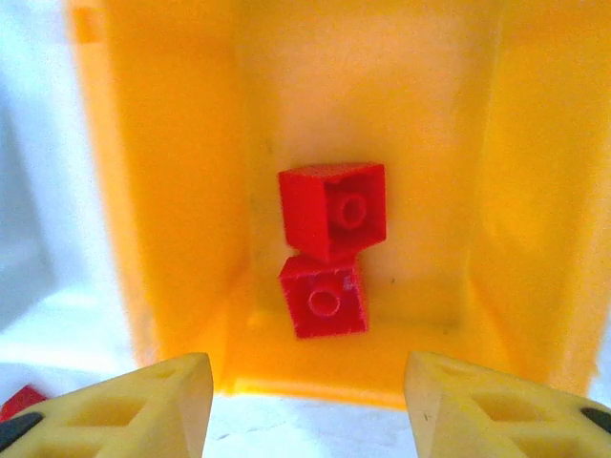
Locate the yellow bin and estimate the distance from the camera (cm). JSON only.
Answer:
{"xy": [172, 191], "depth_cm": 11.2}

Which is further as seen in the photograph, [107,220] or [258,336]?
[258,336]

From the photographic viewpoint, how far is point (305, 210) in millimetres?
143

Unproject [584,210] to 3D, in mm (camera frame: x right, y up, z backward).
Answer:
(60, 4, -79)

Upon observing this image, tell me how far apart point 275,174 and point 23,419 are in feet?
0.401

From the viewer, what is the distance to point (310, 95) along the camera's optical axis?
5.94 inches

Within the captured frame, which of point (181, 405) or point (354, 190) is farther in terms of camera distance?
point (354, 190)

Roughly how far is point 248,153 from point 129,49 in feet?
0.250

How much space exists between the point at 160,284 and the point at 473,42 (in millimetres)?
134

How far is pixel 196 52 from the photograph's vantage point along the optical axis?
0.118 metres

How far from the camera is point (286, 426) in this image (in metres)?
0.220

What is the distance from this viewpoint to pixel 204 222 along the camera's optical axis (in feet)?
0.435

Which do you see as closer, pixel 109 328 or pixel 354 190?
pixel 354 190

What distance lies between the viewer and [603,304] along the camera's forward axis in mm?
82

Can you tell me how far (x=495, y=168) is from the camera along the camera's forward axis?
0.448 ft

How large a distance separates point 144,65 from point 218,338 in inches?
3.95

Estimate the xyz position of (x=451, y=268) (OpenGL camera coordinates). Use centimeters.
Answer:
(6.6, -1.7, -16.4)

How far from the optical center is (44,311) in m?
0.197
